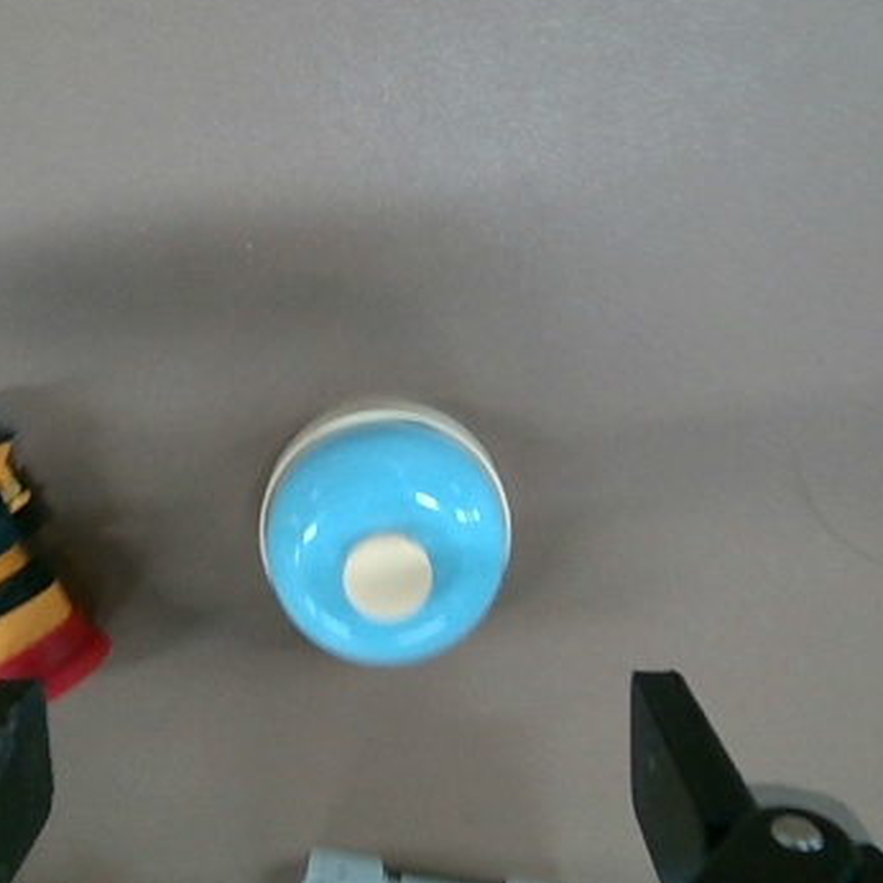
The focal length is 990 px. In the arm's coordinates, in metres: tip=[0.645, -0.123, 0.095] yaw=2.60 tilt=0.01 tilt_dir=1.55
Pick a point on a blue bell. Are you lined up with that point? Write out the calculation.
Blue bell: pixel (386, 537)
Going straight down, the gripper lands at: (351, 572)
Offset right in the image ≈ 0.008 m
Offset up in the image ≈ 0.007 m
Image right, in the arm's axes = (cos(yaw), sin(yaw)) = (cos(2.60), sin(2.60)) = (-0.857, 0.516)
Image up, in the arm's axes = (-sin(yaw), cos(yaw)) = (-0.516, -0.857)
Move = offset right · image right + offset up · image up = 0.008 · (-0.857, 0.516) + 0.007 · (-0.516, -0.857) = (-0.010, -0.002) m
Goal = tip + move = (0.645, -0.123) + (-0.010, -0.002) = (0.635, -0.125) m
Length of the move = √((-0.010)² + (-0.002)²) = 0.010 m
Lined up (within 0.02 m)? 0.010 < 0.02, so yes
